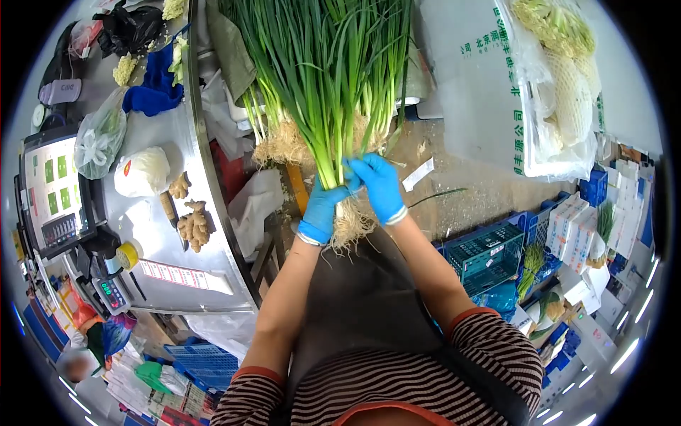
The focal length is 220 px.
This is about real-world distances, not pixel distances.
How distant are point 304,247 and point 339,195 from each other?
11.4 cm

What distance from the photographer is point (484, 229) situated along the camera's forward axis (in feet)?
4.551

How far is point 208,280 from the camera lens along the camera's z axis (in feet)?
1.841

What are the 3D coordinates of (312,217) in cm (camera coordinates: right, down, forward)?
(-4.3, 1.2, 39.4)

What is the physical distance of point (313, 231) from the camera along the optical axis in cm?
39.4

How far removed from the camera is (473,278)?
1422mm

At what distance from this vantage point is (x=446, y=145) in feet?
2.126

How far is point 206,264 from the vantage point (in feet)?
1.806

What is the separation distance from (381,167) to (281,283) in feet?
0.892

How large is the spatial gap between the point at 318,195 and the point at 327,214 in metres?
0.041

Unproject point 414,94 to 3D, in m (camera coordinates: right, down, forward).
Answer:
(0.240, -0.353, 0.568)

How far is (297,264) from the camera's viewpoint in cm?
38.2

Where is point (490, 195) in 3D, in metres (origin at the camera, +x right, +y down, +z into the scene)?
(1.237, -0.125, 1.426)

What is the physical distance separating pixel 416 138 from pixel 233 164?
3.551 feet

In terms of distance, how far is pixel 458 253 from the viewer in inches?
49.27

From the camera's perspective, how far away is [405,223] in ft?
1.266
